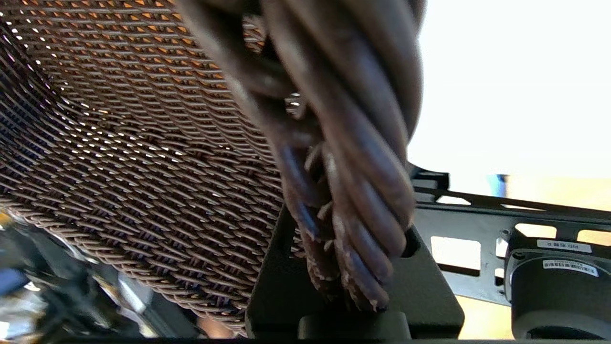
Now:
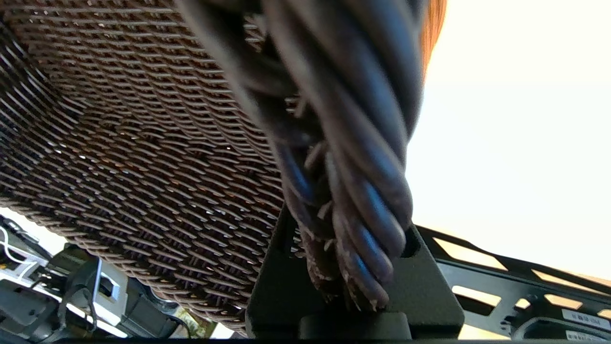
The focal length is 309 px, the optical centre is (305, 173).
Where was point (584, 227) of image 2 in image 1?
[536, 140]
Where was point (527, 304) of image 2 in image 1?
[505, 244]
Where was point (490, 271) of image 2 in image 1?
[459, 207]
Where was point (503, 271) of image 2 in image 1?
[470, 204]
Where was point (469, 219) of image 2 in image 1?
[428, 157]
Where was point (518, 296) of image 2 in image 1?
[494, 237]
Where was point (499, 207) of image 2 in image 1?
[450, 135]
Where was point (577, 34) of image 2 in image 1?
out of view
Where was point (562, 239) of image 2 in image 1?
[521, 160]
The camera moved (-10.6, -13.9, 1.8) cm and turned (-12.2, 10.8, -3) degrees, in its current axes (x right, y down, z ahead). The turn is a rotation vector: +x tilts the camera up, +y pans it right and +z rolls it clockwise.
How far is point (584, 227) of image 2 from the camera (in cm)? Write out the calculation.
Match in image 1: (536, 140)
Lens distortion: small
Corrected for the turn = (536, 140) rotated by (12.2, -10.8, 3) degrees = (465, 89)
Parallax in y = 89 − 227 = -138 px
Pixels from centre = 89 − 173 = -84 px
Depth = (focal length × move down − pixels from centre × move ahead) ÷ parallax = (309 × (-13.9) − (-84) × 1.8) ÷ (-138) = (-4295.1 − (-151.2)) ÷ (-138) = -4143.9 ÷ (-138) = 30.0 cm
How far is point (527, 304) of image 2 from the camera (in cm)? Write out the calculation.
Match in image 1: (505, 244)
Lens distortion: small
Corrected for the turn = (505, 244) rotated by (12.2, -10.8, 3) degrees = (425, 181)
Parallax in y = 181 − 304 = -123 px
Pixels from centre = 181 − 173 = 8 px
Depth = (focal length × move down − pixels from centre × move ahead) ÷ parallax = (309 × (-13.9) − 8 × 1.8) ÷ (-123) = (-4295.1 − 14.4) ÷ (-123) = -4309.5 ÷ (-123) = 35.0 cm
